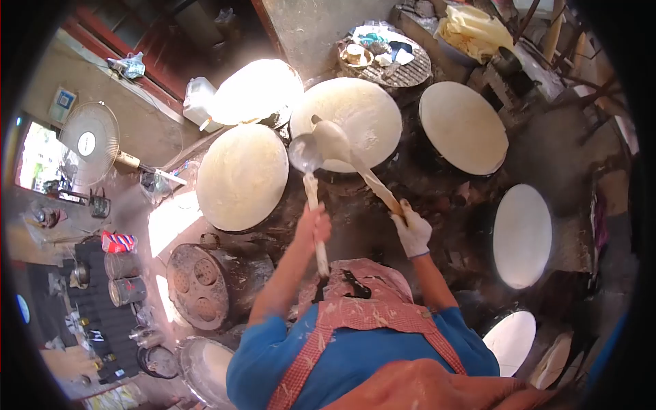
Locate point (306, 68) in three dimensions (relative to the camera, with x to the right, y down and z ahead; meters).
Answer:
(-0.144, -1.083, 1.378)

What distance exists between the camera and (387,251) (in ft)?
4.286

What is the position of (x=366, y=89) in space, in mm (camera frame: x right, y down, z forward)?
(151, -428, 665)

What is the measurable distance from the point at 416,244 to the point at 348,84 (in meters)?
0.593

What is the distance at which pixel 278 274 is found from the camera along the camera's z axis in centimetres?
41.8

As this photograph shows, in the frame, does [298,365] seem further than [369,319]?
No

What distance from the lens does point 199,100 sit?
1.194m

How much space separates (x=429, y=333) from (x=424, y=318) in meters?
0.045

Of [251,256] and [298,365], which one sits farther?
[251,256]

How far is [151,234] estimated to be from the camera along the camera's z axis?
1.714m

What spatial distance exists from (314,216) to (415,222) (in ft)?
0.813

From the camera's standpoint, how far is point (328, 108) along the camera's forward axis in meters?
0.666

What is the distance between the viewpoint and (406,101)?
1012 millimetres

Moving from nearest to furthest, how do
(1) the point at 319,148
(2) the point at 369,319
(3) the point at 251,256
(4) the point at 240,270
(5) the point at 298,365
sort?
(5) the point at 298,365, (2) the point at 369,319, (1) the point at 319,148, (4) the point at 240,270, (3) the point at 251,256

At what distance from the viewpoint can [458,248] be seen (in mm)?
836

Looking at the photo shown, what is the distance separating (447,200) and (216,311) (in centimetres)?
132.1

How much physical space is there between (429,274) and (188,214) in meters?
1.904

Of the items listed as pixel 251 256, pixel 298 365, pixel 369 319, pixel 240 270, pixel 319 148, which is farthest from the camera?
pixel 251 256

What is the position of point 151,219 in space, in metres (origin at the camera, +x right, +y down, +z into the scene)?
(-1.882, 0.133, 1.709)

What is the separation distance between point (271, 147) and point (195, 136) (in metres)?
1.451

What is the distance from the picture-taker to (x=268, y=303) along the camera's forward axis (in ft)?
1.286

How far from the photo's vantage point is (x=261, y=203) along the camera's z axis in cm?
65.3

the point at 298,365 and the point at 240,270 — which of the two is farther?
the point at 240,270
